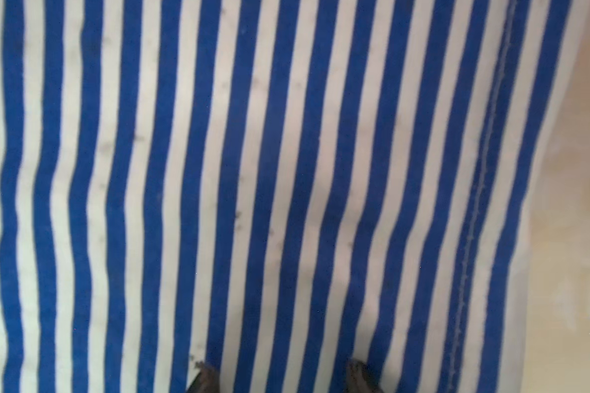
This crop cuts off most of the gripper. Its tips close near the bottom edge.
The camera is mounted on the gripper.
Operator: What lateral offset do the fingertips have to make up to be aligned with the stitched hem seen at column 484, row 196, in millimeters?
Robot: 56 right
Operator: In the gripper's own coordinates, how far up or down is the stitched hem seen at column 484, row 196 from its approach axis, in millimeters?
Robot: 46 up
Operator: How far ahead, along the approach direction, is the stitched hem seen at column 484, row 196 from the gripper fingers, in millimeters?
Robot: 19
